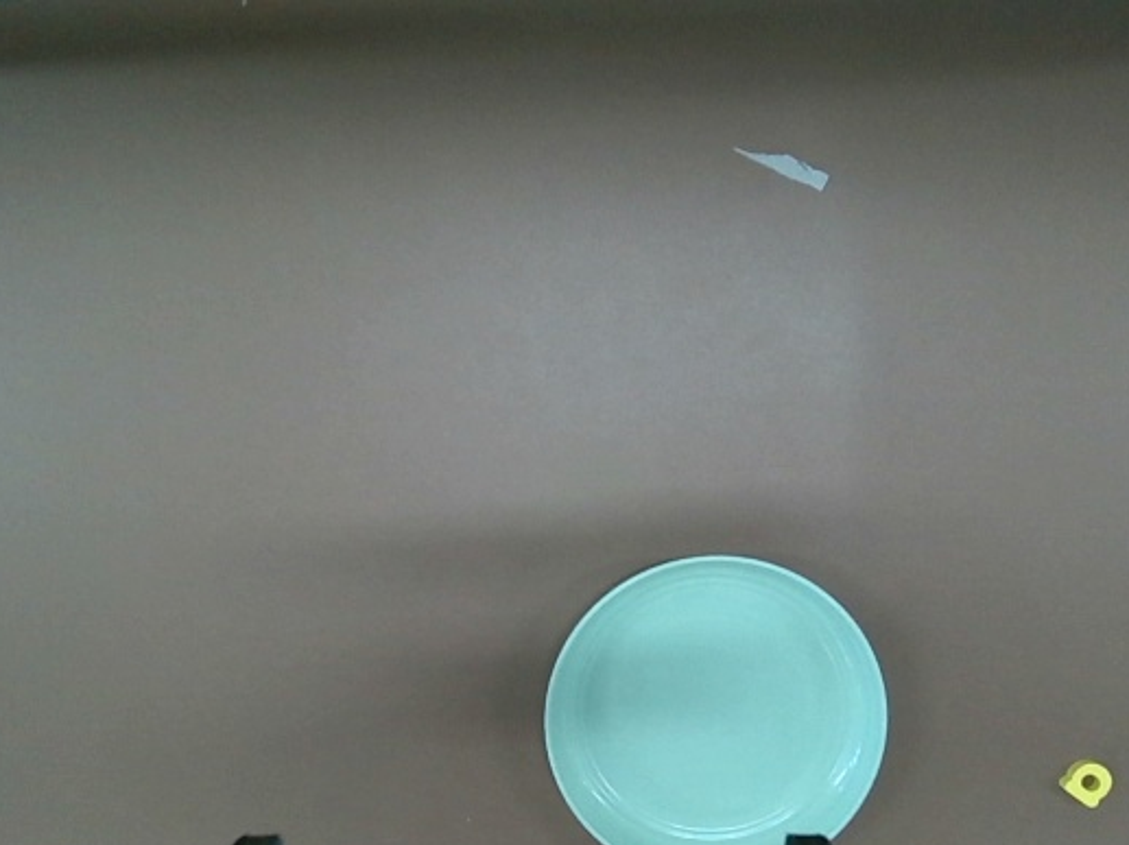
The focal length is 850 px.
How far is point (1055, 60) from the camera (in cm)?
46.2
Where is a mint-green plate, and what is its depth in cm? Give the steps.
Pixel: (717, 715)
Edge pixels: (547, 720), (885, 720)
Size in pixels = 885 - 547 = 338 px
Real size: about 19.5 cm
Distance = focal length * real size / size in pixels = 850 * 19.5 / 338 = 49.0 cm
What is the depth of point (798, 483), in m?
0.495
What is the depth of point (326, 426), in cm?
50.0
